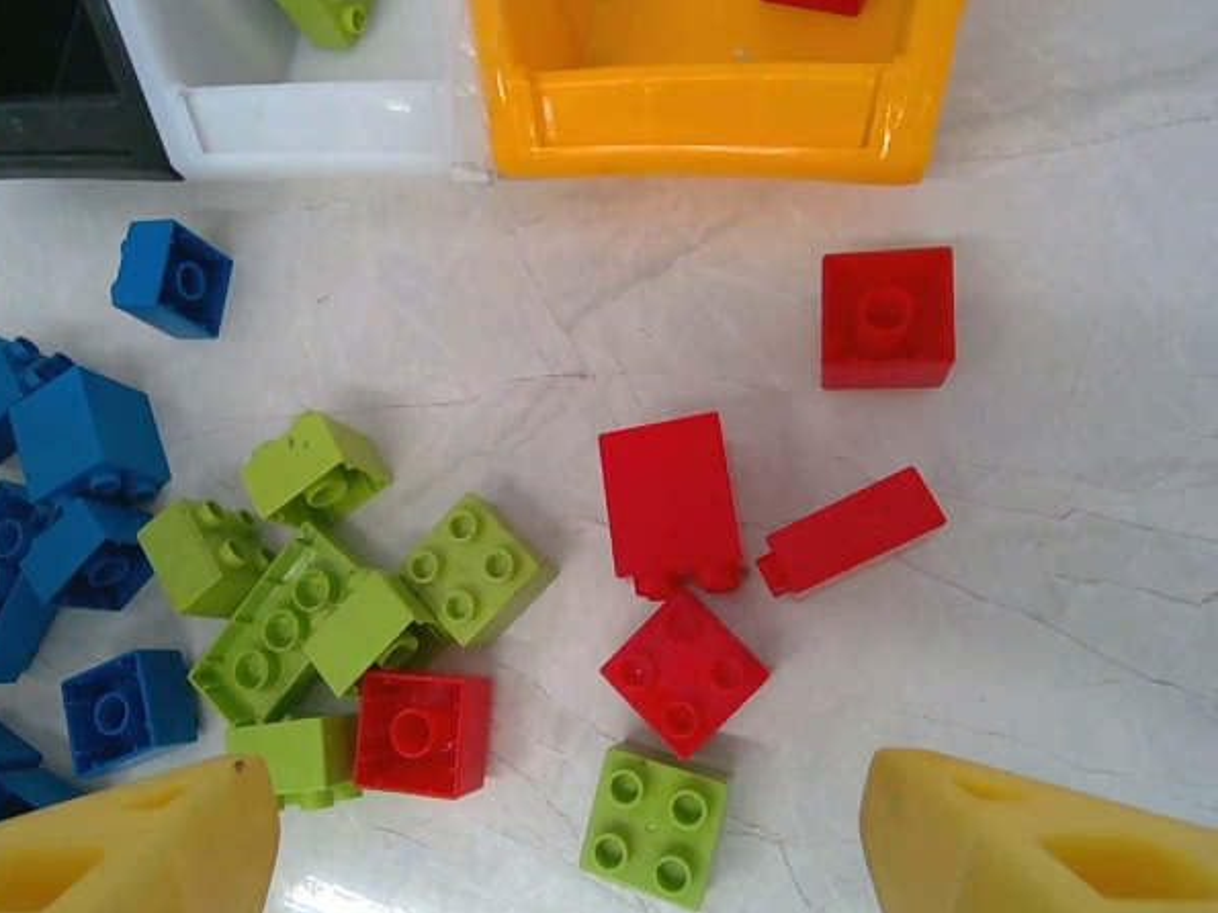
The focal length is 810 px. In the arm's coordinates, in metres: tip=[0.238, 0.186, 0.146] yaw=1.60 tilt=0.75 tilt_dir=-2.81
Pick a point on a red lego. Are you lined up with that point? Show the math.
Red lego: at (897, 510)
Spot straight below the gripper: (690, 741)
Error right in the image ≈ 0.053 m
Error up in the image ≈ 0.052 m
Image right, in the arm's axes = (cos(yaw), sin(yaw)) = (cos(1.60), sin(1.60)) = (-0.029, 1.000)
Image up, in the arm's axes = (-sin(yaw), cos(yaw)) = (-1.000, -0.029)
Move = error right × image right + error up × image up = 0.053 × (-0.029, 1.000) + 0.052 × (-1.000, -0.029) = (-0.054, 0.051) m
New position = tip + move = (0.238, 0.186) + (-0.054, 0.051) = (0.184, 0.237) m
Distance to move = √((-0.054)² + 0.051²) = 0.074 m
Lined up (within 0.02 m)? 0.074 ≥ 0.02, so no
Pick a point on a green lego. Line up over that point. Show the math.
Green lego: at (656, 817)
Spot straight below the gripper: (690, 741)
Error right in the image ≈ -0.010 m
Error up in the image ≈ -0.018 m
Image right, in the arm's axes = (cos(yaw), sin(yaw)) = (cos(1.60), sin(1.60)) = (-0.029, 1.000)
Image up, in the arm's axes = (-sin(yaw), cos(yaw)) = (-1.000, -0.029)
Move = error right × image right + error up × image up = -0.010 × (-0.029, 1.000) + (-0.018) × (-1.000, -0.029) = (0.018, -0.009) m
New position = tip + move = (0.238, 0.186) + (0.018, -0.009) = (0.256, 0.177) m
Distance to move = √(0.018² + (-0.009)²) = 0.02012 m
Lined up before the move (within 0.02 m)? 0.02012 ≥ 0.02, so no
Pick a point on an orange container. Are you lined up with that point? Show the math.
Orange container: at (600, 84)
Spot straight below the gripper: (690, 741)
Error right in the image ≈ -0.012 m
Error up in the image ≈ 0.172 m
Image right, in the arm's axes = (cos(yaw), sin(yaw)) = (cos(1.60), sin(1.60)) = (-0.029, 1.000)
Image up, in the arm's axes = (-sin(yaw), cos(yaw)) = (-1.000, -0.029)
Move = error right × image right + error up × image up = -0.012 × (-0.029, 1.000) + 0.172 × (-1.000, -0.029) = (-0.172, -0.017) m
New position = tip + move = (0.238, 0.186) + (-0.172, -0.017) = (0.066, 0.169) m
Distance to move = √((-0.172)² + (-0.017)²) = 0.173 m
Lined up (within 0.02 m)? 0.173 ≥ 0.02, so no
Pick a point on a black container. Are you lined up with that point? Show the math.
Black container: at (56, 99)
Spot straight below the gripper: (690, 741)
Error right in the image ≈ -0.207 m
Error up in the image ≈ 0.217 m
Image right, in the arm's axes = (cos(yaw), sin(yaw)) = (cos(1.60), sin(1.60)) = (-0.029, 1.000)
Image up, in the arm's axes = (-sin(yaw), cos(yaw)) = (-1.000, -0.029)
Move = error right × image right + error up × image up = -0.207 × (-0.029, 1.000) + 0.217 × (-1.000, -0.029) = (-0.211, -0.213) m
New position = tip + move = (0.238, 0.186) + (-0.211, -0.213) = (0.027, -0.027) m
Distance to move = √((-0.211)² + (-0.213)²) = 0.300 m
Lined up (within 0.02 m)? 0.300 ≥ 0.02, so no
